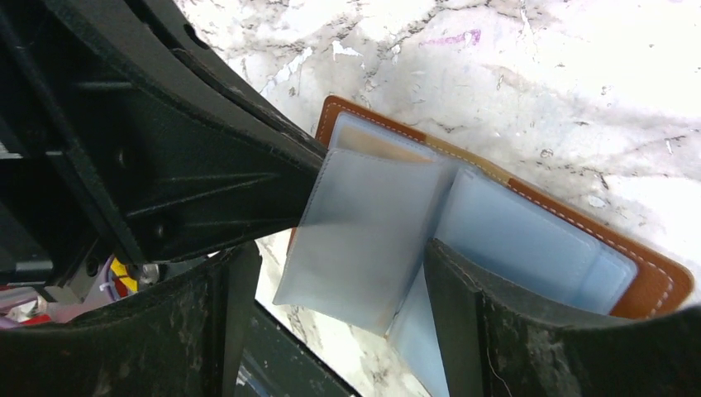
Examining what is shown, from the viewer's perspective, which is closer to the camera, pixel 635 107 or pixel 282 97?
pixel 635 107

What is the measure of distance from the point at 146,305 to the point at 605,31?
0.155 meters

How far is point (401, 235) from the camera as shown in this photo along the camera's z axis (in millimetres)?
145

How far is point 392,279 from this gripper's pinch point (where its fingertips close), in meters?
0.027

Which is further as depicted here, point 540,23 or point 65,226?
point 540,23

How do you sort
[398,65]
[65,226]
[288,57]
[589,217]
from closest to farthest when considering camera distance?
[65,226] → [589,217] → [398,65] → [288,57]

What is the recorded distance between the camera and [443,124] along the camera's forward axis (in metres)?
0.153

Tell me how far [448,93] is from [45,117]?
133 millimetres

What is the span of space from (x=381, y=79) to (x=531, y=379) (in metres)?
0.140

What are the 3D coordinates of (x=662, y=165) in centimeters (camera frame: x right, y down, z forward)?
(9.7, -1.1, 11.2)

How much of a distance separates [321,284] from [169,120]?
0.084 meters

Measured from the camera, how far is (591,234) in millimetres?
117

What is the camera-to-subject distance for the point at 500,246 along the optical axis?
4.88 inches

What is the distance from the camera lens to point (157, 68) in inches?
3.56

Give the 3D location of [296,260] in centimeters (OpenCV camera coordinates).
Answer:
(-2.2, 2.4, 14.1)

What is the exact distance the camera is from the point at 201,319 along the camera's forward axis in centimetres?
9.3

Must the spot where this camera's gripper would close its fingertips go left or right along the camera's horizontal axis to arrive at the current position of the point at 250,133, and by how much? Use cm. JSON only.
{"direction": "left", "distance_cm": 2.5}

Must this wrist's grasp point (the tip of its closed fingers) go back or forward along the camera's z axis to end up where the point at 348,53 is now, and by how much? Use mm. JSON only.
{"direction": "forward", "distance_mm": 29}

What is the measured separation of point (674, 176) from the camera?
0.362 feet

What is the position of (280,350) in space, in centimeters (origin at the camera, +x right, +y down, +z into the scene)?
(-5.0, 10.4, 24.8)

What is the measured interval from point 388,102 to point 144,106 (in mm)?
104

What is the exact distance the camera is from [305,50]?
0.638 ft

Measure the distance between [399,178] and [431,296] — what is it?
1.79 inches

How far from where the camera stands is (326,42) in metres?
0.185

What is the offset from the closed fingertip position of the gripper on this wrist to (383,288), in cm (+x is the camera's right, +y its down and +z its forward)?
(1.9, 1.9, 0.7)

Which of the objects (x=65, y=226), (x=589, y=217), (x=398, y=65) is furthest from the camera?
(x=398, y=65)

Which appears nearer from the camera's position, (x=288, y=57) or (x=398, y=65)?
(x=398, y=65)
